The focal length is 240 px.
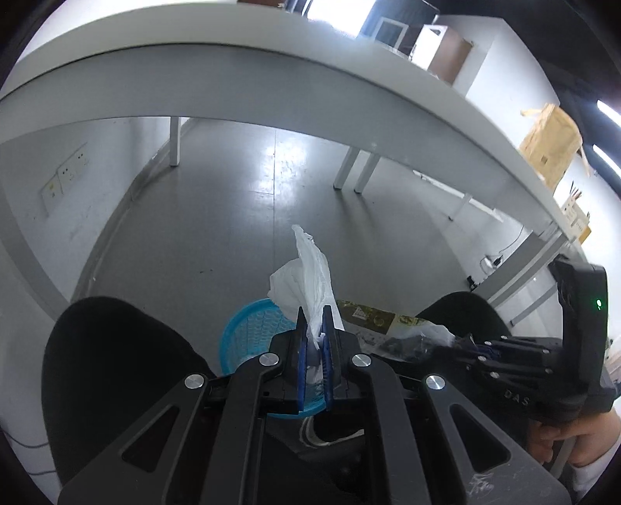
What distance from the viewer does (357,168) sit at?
182.2 cm

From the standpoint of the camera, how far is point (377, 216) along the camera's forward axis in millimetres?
1424

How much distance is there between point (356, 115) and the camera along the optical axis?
121 mm

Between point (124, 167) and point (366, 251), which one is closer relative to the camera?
point (124, 167)

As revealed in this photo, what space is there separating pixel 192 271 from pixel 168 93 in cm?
79.8

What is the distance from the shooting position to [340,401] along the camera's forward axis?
65 millimetres

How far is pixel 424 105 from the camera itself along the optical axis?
0.351ft

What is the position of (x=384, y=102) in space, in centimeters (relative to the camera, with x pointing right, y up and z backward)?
(4.1, 8.8, -11.0)

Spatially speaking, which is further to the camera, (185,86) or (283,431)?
(283,431)

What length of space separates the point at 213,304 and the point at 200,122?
1.780 metres

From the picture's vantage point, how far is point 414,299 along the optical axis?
104.1 centimetres

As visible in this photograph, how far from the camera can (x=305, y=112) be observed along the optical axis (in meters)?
0.119

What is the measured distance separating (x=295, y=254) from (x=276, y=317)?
0.453 m

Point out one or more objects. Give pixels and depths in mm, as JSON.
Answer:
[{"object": "crumpled white tissue", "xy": [306, 280], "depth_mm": 114}]

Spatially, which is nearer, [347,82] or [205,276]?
[347,82]

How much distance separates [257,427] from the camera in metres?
0.054

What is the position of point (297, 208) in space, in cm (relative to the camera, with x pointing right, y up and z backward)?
(-8.1, 25.3, -121.6)

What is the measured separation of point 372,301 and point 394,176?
1.529m
